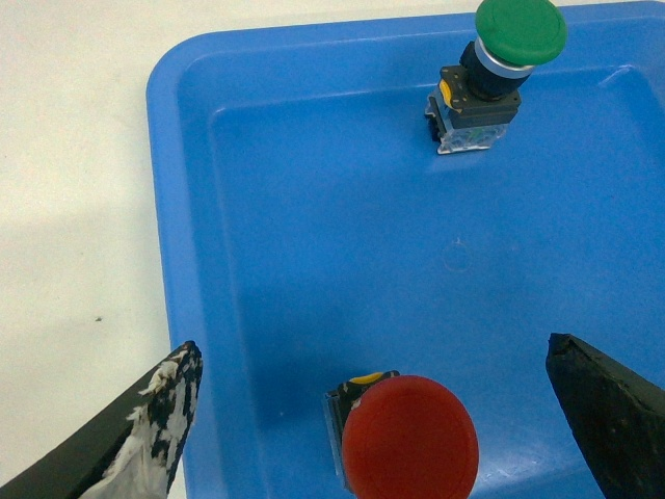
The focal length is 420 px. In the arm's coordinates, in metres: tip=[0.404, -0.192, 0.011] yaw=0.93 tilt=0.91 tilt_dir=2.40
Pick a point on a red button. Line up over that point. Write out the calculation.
Red button: pixel (407, 440)
Where the gripper would land: (346, 382)
Error right in the picture ≈ 0.012 m
Error up in the picture ≈ -0.019 m
Picture right, in the arm's axes = (cos(yaw), sin(yaw)) = (cos(0.93), sin(0.93)) = (0.598, 0.802)
Picture up, in the arm's axes = (-sin(yaw), cos(yaw)) = (-0.802, 0.598)
Move = error right · picture right + error up · picture up = 0.012 · (0.598, 0.802) + (-0.019) · (-0.802, 0.598) = (0.022, -0.002) m
Goal = tip + move = (0.404, -0.192) + (0.022, -0.002) = (0.426, -0.194) m
Length of the move = √(0.022² + (-0.002)²) = 0.022 m
Already lined up (within 0.02 m)? 0.022 ≥ 0.02, so no
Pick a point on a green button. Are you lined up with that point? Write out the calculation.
Green button: pixel (520, 29)
Where the gripper would land: (346, 382)
Error right in the picture ≈ 0.070 m
Error up in the picture ≈ 0.133 m
Picture right, in the arm's axes = (cos(yaw), sin(yaw)) = (cos(0.93), sin(0.93)) = (0.598, 0.802)
Picture up, in the arm's axes = (-sin(yaw), cos(yaw)) = (-0.802, 0.598)
Move = error right · picture right + error up · picture up = 0.070 · (0.598, 0.802) + 0.133 · (-0.802, 0.598) = (-0.065, 0.136) m
Goal = tip + move = (0.404, -0.192) + (-0.065, 0.136) = (0.339, -0.056) m
Length of the move = √((-0.065)² + 0.136²) = 0.151 m
Lined up (within 0.02 m)? 0.151 ≥ 0.02, so no
